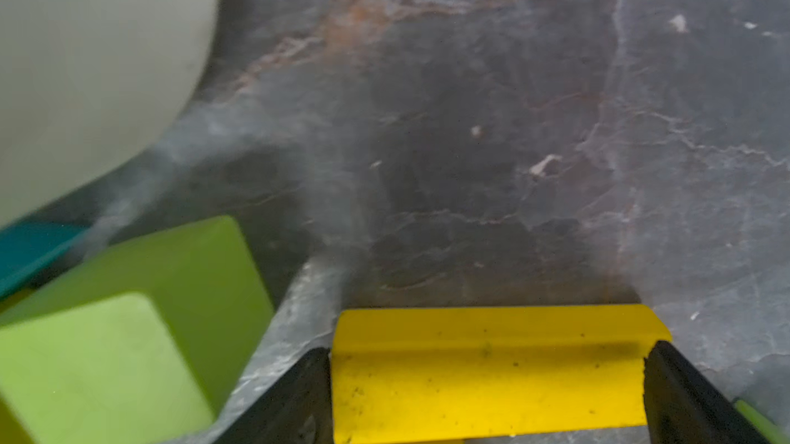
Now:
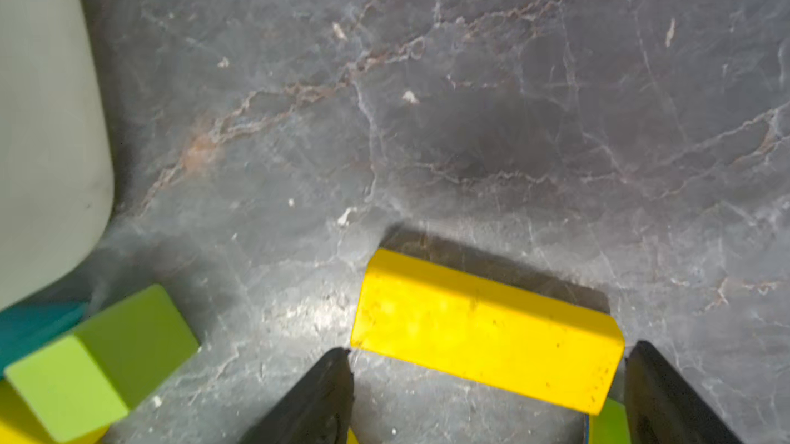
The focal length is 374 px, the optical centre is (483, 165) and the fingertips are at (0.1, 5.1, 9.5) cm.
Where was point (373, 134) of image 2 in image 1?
[618, 61]
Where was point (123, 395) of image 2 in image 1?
[207, 393]
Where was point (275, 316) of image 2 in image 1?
[402, 284]
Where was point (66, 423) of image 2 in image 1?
[81, 434]
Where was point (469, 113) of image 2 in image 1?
[737, 63]
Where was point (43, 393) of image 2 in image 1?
[43, 385]
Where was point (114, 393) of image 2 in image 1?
[197, 390]
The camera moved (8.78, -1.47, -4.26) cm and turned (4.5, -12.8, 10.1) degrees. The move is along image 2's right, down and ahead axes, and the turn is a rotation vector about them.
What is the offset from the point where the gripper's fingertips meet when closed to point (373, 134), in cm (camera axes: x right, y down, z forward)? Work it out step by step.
Match in image 1: (618, 61)
Lens distortion: small
Without the rotation = (618, 61) rotated by (-4.5, 12.8, -10.1) degrees = (697, 51)
Disparity in x = 697 - 373 = 324 px
Pixels from centre = 697 - 483 = 214 px
Depth = (focal length × move right - pixels from centre × move ahead) / disparity = (374 × 8.78 - 214 × (-4.26)) / 324 = (3283.72 - (-911.64)) / 324 = 4195.36 / 324 = 12.9 cm
Right of the camera = (x - centre x) × depth / focal length = (373 - 483) × 12.9 / 374 = -3.8 cm
Down from the camera = (y - centre y) × depth / focal length = (134 - 165) × 12.9 / 374 = -1.1 cm
Offset = (right, down, depth) - fingertips = (-3.8, -1.1, 12.9) - (0.1, 5.1, 9.5) = (-3.9, -6.2, 3.4) cm
Between the fingers? no
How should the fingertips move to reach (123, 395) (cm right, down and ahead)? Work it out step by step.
Match in image 1: (207, 393)
Lens distortion: small
Without the rotation = (207, 393) rotated by (-4.5, 12.8, -10.1) degrees = (350, 441)
Disparity in x = 350 - 123 = 227 px
Pixels from centre = 350 - 483 = -133 px
Depth = (focal length × move right - pixels from centre × move ahead) / disparity = (374 × 8.78 - (-133) × (-4.26)) / 227 = (3283.72 - 566.58) / 227 = 2717.14 / 227 = 12.0 cm
Right of the camera ≈ -11.6 cm
Down from the camera ≈ 7.0 cm
Offset = (right, down, depth) - fingertips = (-11.6, 7.0, 12.0) - (0.1, 5.1, 9.5) = (-11.7, 1.9, 2.5) cm
Between the fingers? no
